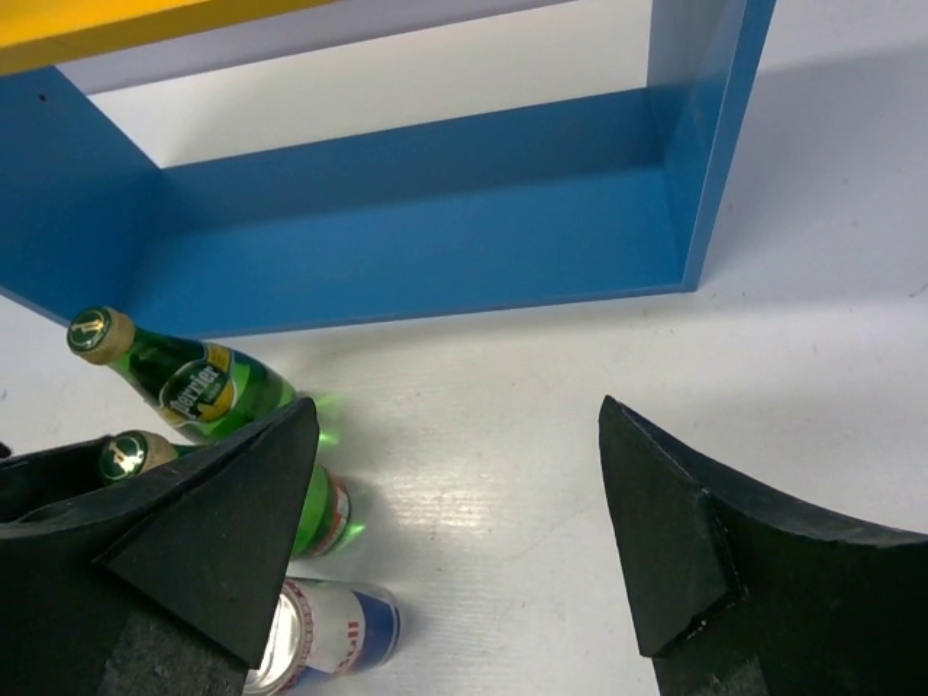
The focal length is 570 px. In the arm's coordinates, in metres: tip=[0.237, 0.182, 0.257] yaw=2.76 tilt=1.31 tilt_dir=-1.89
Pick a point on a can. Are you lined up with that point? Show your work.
Can: pixel (334, 630)
Spot straight below the gripper: (561, 530)
Offset right in the image ≈ -0.102 m
Offset up in the image ≈ -0.057 m
Image right, in the arm's axes = (cos(yaw), sin(yaw)) = (cos(2.76), sin(2.76)) = (-0.928, 0.372)
Image up, in the arm's axes = (-sin(yaw), cos(yaw)) = (-0.372, -0.928)
Move = offset right * image right + offset up * image up = -0.102 * (-0.928, 0.372) + (-0.057) * (-0.372, -0.928) = (0.116, 0.015) m
New position = tip + move = (0.237, 0.182) + (0.116, 0.015) = (0.353, 0.197) m
Distance to move = sqrt(0.116^2 + 0.015^2) = 0.117 m
Lined up (within 0.02 m)? 0.117 >= 0.02, so no
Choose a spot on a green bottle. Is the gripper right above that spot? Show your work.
Green bottle: pixel (205, 387)
Spot straight below the gripper: (561, 530)
Offset right in the image ≈ -0.189 m
Offset up in the image ≈ 0.069 m
Image right, in the arm's axes = (cos(yaw), sin(yaw)) = (cos(2.76), sin(2.76)) = (-0.928, 0.372)
Image up, in the arm's axes = (-sin(yaw), cos(yaw)) = (-0.372, -0.928)
Move = offset right * image right + offset up * image up = -0.189 * (-0.928, 0.372) + 0.069 * (-0.372, -0.928) = (0.150, -0.134) m
New position = tip + move = (0.237, 0.182) + (0.150, -0.134) = (0.387, 0.048) m
Distance to move = sqrt(0.150^2 + (-0.134)^2) = 0.201 m
Lined up (within 0.02 m)? 0.201 >= 0.02, so no
